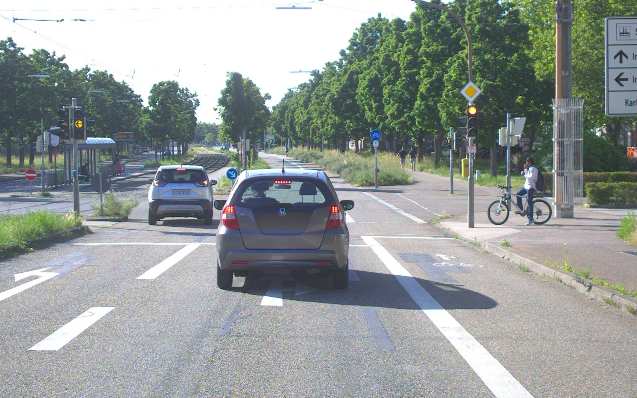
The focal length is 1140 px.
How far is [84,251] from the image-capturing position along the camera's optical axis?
813 inches

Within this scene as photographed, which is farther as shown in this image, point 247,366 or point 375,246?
point 375,246

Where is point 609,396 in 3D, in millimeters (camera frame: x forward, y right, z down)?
(7840, 2020, 1380)

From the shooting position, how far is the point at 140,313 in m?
11.9

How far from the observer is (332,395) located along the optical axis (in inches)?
303

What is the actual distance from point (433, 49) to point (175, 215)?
48.2 m

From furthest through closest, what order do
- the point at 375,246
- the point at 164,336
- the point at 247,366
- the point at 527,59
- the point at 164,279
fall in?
the point at 527,59
the point at 375,246
the point at 164,279
the point at 164,336
the point at 247,366

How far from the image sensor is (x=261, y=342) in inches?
390

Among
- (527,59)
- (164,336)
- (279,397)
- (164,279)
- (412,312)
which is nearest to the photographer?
(279,397)

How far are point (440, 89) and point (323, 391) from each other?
227ft

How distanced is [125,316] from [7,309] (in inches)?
56.1

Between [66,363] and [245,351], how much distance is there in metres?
1.54

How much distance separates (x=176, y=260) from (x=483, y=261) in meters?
5.19

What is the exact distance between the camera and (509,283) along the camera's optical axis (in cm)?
1568

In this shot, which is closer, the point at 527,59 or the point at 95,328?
the point at 95,328

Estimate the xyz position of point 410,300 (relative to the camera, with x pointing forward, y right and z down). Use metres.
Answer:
(13.38, 1.11, 1.24)

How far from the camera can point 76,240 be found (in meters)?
23.5

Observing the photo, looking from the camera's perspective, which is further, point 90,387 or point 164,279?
point 164,279

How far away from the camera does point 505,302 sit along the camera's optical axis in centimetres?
1325

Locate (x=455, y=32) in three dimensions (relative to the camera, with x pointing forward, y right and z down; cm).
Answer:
(7718, 943, -1098)

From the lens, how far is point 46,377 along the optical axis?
8.27 meters

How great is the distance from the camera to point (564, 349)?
9.82m

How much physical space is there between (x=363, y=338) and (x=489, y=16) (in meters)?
56.1
